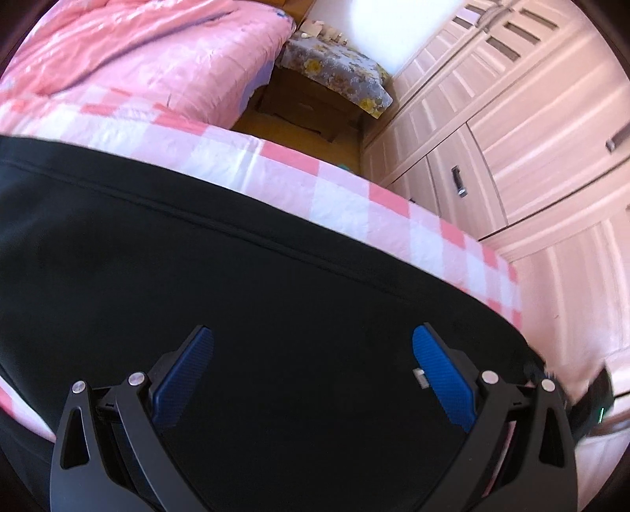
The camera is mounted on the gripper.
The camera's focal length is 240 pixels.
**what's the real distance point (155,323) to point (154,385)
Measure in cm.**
8.6 cm

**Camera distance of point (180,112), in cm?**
33.9 cm

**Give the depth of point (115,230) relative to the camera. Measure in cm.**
13.2 cm

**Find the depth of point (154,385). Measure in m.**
0.060 m

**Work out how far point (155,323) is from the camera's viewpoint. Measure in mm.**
130 mm

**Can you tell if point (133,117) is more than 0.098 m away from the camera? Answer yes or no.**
Yes

